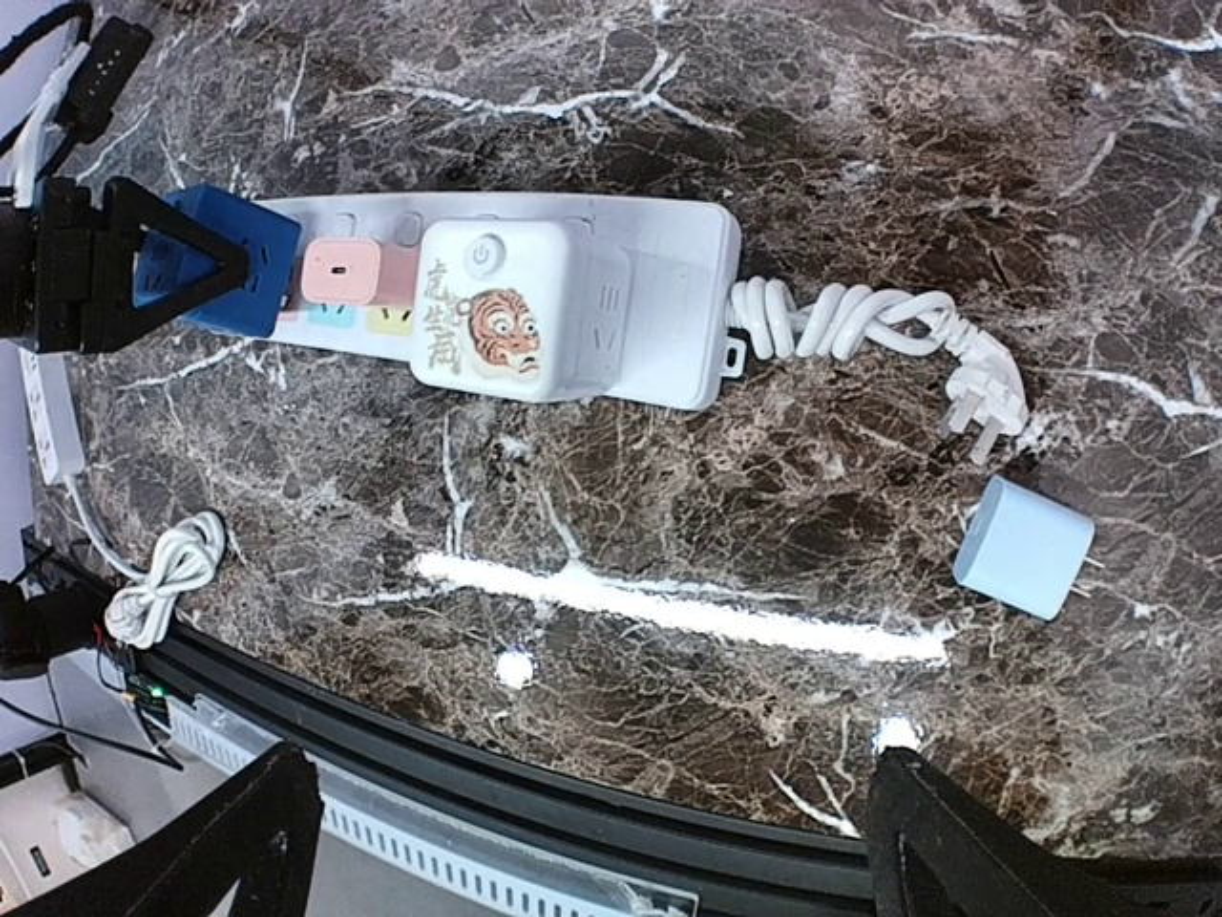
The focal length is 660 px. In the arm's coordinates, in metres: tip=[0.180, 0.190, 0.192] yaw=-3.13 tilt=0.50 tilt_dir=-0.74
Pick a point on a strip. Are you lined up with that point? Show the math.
Strip: at (669, 239)
Going straight down, the gripper lands at: (760, 537)
Offset right in the image ≈ -0.032 m
Offset up in the image ≈ 0.116 m
Image right, in the arm's axes = (cos(yaw), sin(yaw)) = (cos(-3.13), sin(-3.13)) = (-1.000, -0.012)
Image up, in the arm's axes = (-sin(yaw), cos(yaw)) = (0.012, -1.000)
Move = offset right * image right + offset up * image up = -0.032 * (-1.000, -0.012) + 0.116 * (0.012, -1.000) = (0.033, -0.116) m
New position = tip + move = (0.180, 0.190) + (0.033, -0.116) = (0.213, 0.074) m
Length of the move = sqrt(0.033^2 + (-0.116)^2) = 0.121 m
Lined up (within 0.02 m)? 0.121 >= 0.02, so no
